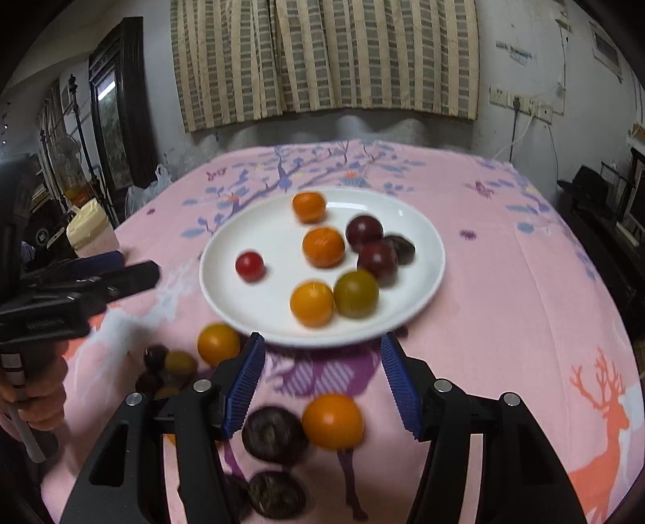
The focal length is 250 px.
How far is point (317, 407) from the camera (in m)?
0.133
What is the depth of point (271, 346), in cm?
20.0
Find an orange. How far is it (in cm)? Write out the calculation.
Position in the image: (323, 244)
Edges: (303, 250), (344, 244)
Span in the image = √((344 - 303)² + (250 - 244)²) = 41 px
Real span ≈ 4.3 cm
Distance = focal length · real span / span in the image = 250 · 4.3 / 41 = 26.2 cm
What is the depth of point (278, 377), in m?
0.181
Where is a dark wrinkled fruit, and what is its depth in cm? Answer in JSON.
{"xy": [272, 433], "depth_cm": 13.1}
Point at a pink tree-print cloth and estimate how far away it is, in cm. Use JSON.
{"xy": [523, 315], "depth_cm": 18.3}
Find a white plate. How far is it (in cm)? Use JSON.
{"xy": [267, 228], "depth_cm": 32.3}
